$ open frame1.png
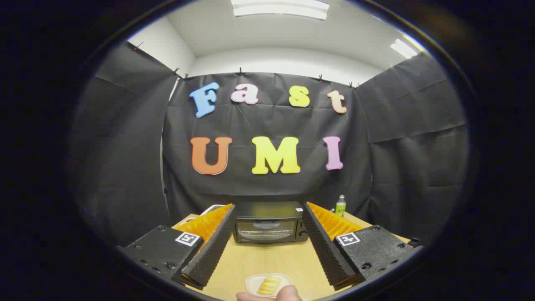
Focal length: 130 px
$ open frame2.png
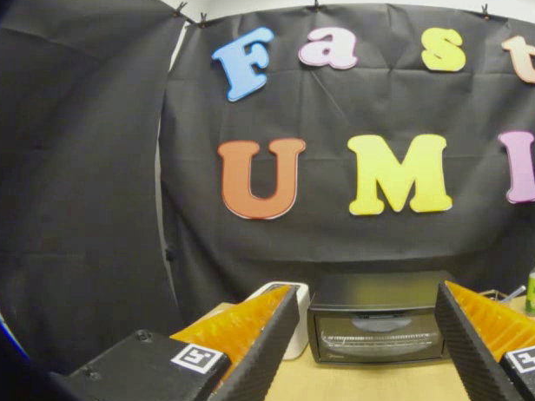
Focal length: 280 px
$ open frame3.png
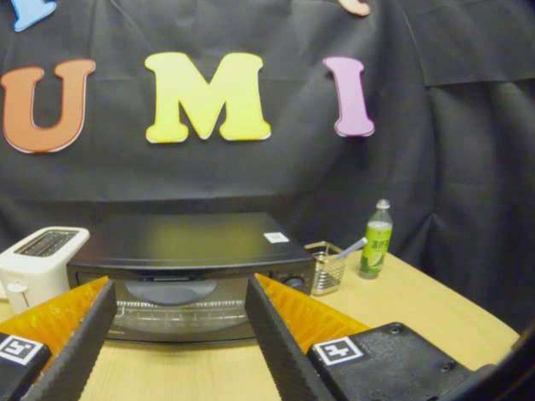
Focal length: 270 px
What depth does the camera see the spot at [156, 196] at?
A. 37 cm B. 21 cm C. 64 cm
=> C
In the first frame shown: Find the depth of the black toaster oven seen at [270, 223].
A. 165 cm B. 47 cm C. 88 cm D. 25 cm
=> B
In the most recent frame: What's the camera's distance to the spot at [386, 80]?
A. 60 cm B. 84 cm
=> B
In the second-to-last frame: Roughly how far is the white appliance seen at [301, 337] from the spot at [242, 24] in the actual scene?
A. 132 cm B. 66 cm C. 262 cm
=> A
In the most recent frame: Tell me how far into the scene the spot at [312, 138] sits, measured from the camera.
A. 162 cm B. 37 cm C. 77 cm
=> C
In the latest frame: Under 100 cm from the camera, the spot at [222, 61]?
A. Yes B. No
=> A
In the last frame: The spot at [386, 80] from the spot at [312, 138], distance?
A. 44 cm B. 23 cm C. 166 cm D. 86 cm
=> A
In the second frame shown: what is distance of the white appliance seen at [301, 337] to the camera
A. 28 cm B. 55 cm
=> B
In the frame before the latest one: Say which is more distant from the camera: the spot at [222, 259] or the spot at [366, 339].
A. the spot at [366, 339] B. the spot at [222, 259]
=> B
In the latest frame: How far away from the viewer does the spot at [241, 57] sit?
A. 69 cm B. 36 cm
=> A
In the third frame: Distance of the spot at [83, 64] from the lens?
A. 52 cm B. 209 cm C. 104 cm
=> A
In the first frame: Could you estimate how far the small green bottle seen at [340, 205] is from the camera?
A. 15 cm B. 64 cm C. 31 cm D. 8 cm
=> B
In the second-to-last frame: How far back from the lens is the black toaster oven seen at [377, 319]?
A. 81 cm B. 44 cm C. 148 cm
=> B
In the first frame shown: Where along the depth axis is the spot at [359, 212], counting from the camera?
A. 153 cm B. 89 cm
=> B
